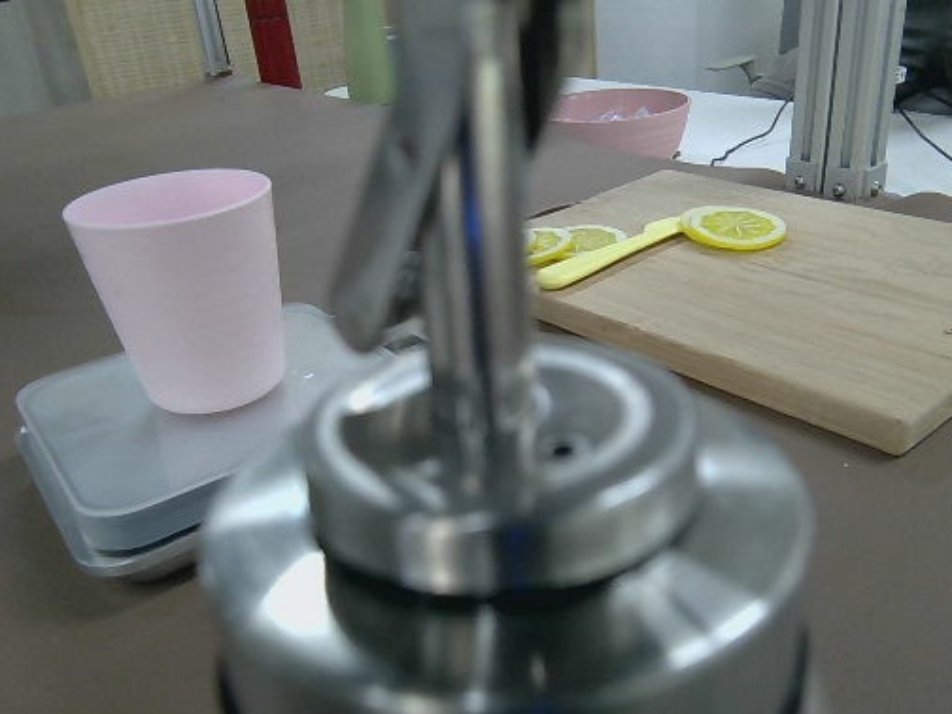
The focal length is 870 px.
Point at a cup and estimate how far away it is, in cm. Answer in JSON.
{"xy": [178, 248], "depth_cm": 30.8}
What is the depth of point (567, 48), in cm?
15.9
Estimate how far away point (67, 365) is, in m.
0.508
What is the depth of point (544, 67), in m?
0.160
